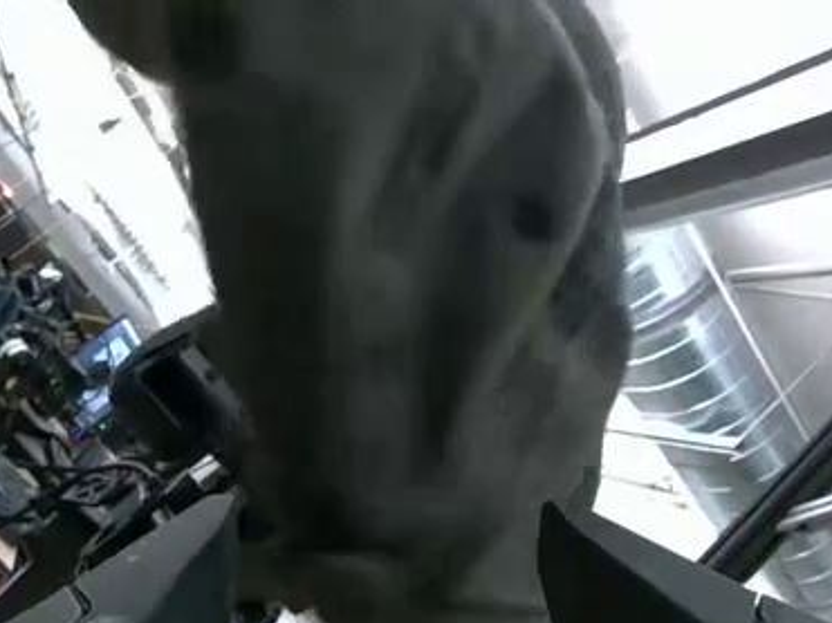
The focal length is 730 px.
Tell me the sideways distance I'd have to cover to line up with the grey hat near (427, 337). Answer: right by 8 mm
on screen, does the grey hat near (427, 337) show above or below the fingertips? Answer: above
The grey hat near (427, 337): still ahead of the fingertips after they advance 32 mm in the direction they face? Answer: no
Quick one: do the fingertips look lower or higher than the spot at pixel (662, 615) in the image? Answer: higher
